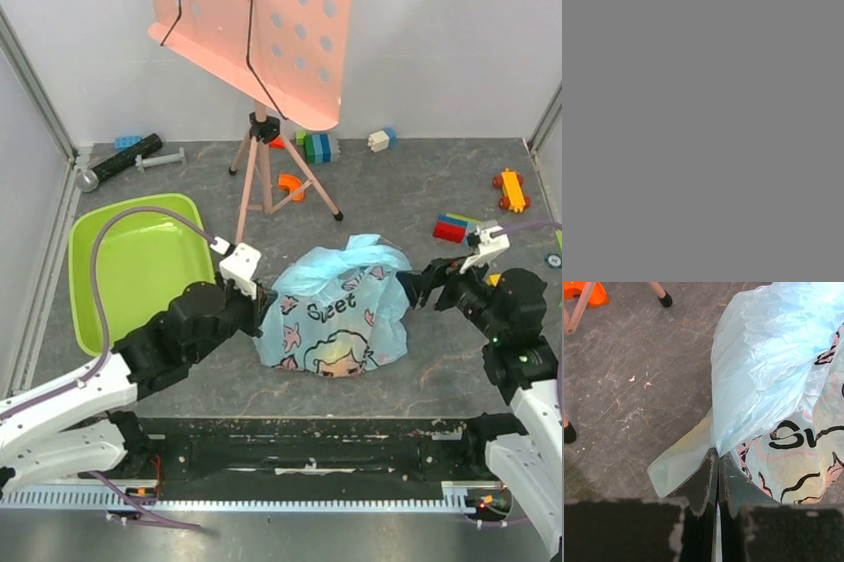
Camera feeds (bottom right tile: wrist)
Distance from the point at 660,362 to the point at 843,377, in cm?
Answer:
26.4
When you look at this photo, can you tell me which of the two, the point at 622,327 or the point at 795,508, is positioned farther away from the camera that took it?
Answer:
point at 622,327
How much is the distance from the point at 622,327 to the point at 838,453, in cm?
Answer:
36.7
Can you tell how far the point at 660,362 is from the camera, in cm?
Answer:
39.6
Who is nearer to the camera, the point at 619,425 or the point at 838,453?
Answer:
point at 838,453
